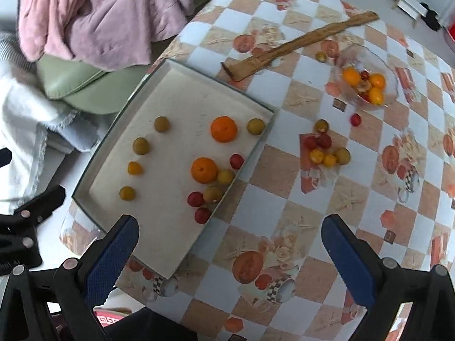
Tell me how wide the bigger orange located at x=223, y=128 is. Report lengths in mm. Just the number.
38
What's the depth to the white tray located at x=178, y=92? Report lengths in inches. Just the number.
13.9
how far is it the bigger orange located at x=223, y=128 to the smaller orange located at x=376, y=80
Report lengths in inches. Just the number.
11.5
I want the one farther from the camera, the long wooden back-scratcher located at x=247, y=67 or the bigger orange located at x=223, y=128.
long wooden back-scratcher
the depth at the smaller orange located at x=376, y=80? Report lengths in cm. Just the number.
31.0
